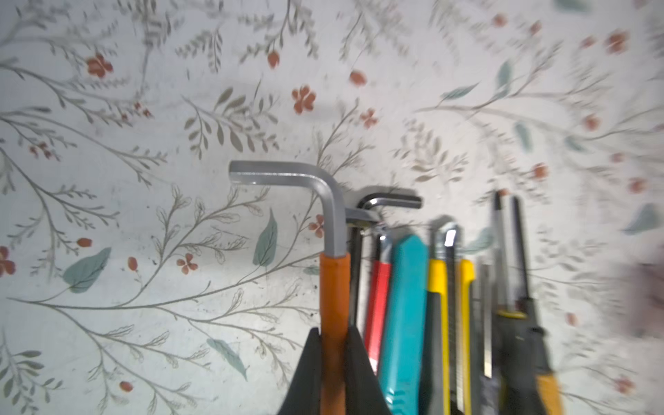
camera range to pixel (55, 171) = 14.3cm
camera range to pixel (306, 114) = 15.5cm
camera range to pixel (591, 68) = 17.1cm
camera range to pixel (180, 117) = 14.9cm
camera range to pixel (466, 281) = 14.9cm
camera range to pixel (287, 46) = 15.5cm
